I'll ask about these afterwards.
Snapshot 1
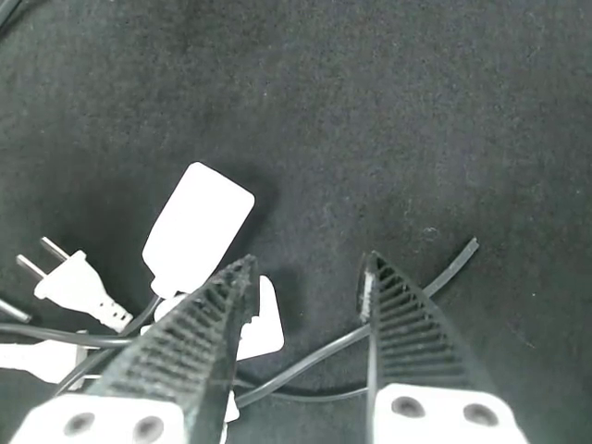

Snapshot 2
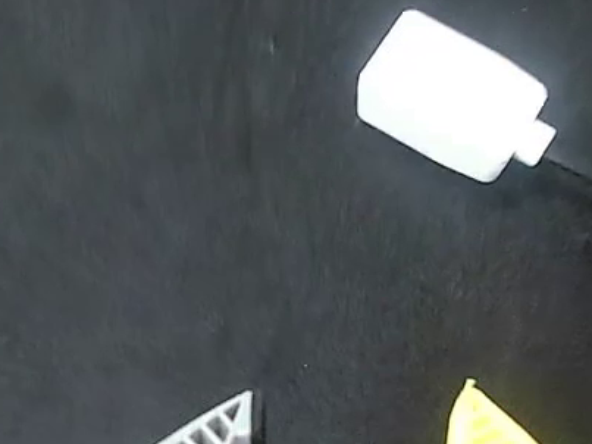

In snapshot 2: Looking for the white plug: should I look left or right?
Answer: Right
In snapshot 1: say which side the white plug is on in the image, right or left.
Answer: Left
